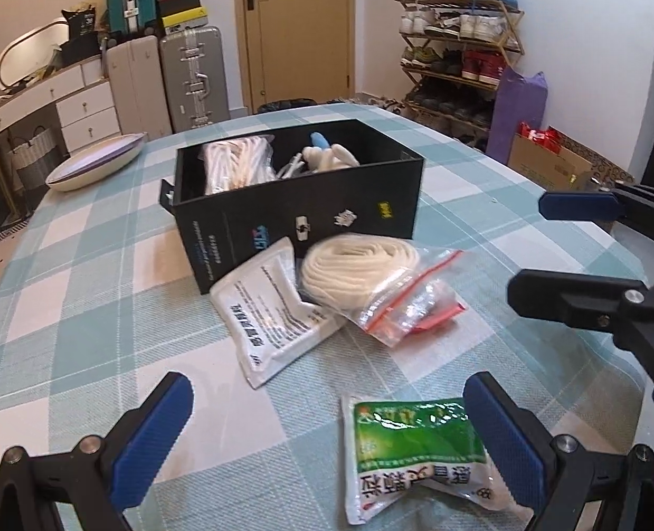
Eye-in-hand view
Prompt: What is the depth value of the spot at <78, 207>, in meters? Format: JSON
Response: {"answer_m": 0.350}

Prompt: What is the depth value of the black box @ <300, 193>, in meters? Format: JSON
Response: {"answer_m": 0.203}

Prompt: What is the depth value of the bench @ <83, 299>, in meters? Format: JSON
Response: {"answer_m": 0.217}

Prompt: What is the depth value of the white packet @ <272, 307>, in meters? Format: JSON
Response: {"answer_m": 0.200}

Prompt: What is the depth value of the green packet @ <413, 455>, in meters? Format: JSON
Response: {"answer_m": 0.123}

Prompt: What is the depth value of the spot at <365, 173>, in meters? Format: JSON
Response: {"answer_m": 0.211}

